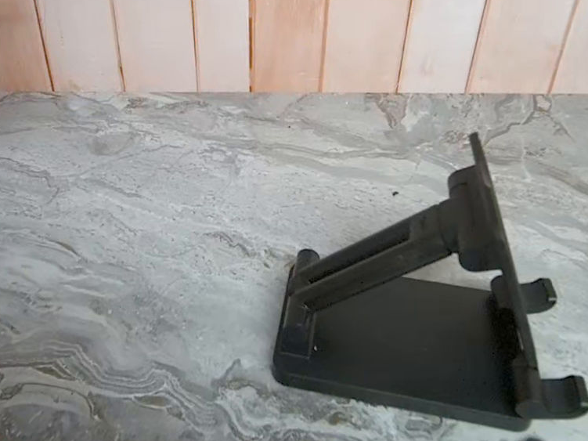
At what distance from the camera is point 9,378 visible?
244mm

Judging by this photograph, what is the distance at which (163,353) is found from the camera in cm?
26.0

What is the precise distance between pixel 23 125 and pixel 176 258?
20.3 centimetres

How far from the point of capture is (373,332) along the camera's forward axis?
26.9 cm

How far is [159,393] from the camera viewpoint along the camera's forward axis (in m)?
0.244

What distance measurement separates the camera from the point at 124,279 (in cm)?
29.3

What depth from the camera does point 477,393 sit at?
247mm

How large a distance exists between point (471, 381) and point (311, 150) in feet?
0.656

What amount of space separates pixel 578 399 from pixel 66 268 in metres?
0.257

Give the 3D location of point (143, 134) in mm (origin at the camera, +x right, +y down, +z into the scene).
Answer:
(-120, -64, 404)

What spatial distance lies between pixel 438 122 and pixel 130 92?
0.269 m

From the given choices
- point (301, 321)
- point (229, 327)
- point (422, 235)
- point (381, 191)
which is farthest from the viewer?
point (381, 191)

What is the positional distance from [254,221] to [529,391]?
17.1cm

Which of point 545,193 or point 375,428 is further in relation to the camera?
point 545,193

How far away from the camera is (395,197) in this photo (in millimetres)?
361

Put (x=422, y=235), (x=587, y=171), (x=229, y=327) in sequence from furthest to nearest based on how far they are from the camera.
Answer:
(x=587, y=171), (x=229, y=327), (x=422, y=235)

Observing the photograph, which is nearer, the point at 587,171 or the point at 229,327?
the point at 229,327

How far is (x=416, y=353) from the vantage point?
10.29 inches

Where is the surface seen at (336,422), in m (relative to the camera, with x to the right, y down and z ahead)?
(0.017, 0.081, 0.240)

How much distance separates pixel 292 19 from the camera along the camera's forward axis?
45.4 cm

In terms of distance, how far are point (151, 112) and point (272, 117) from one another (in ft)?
0.335

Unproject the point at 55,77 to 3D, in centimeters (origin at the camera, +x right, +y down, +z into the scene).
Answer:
(-22.4, -12.5, 46.7)
